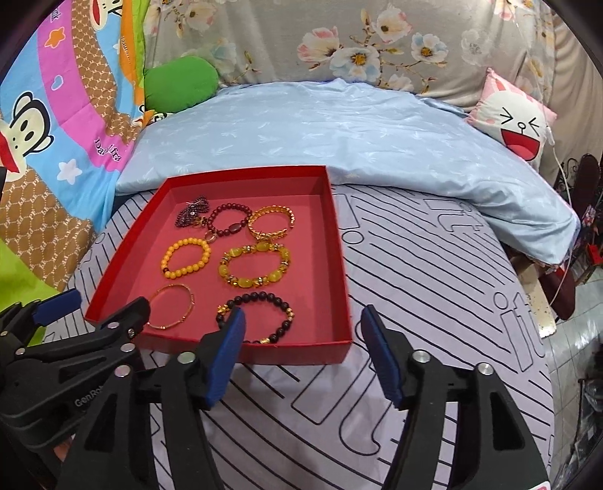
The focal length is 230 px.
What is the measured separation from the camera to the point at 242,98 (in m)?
0.719

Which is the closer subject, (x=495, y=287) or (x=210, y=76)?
(x=495, y=287)

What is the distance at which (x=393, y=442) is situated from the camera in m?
0.126

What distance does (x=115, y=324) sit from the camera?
84mm

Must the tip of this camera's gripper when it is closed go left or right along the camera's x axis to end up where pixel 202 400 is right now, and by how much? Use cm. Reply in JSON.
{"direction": "left", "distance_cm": 3.3}

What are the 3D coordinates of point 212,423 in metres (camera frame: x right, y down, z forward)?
(-0.072, 0.136, 0.140)

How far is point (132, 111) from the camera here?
486 mm

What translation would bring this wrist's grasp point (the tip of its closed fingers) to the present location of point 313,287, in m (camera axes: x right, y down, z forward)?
(0.010, -0.004, 0.097)

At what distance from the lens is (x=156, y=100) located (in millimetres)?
618

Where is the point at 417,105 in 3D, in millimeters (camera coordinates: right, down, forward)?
(453, -584, 702)

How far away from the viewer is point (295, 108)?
1.869ft

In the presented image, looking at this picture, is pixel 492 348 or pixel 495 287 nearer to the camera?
pixel 492 348

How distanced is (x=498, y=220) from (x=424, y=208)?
203 millimetres

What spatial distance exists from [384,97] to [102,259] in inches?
39.10

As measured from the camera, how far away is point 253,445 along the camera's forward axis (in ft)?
0.427

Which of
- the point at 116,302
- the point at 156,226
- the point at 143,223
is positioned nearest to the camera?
the point at 116,302

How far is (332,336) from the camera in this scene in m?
0.191

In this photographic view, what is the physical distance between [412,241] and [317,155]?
20.0 cm

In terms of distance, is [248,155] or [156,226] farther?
[248,155]

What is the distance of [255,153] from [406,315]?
1.084ft

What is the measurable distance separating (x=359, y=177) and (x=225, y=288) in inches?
9.57

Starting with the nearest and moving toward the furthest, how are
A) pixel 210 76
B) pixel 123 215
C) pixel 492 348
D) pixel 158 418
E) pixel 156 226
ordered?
pixel 158 418 < pixel 492 348 < pixel 156 226 < pixel 123 215 < pixel 210 76

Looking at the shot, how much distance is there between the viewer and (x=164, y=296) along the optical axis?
21.9cm

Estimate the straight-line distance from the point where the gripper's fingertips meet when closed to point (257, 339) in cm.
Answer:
8.1

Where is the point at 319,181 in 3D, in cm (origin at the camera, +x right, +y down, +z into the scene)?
(2.3, -10.0, 31.5)

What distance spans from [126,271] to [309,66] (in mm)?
1032

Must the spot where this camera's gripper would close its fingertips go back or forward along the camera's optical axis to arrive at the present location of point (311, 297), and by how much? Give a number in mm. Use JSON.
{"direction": "forward", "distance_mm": 89}
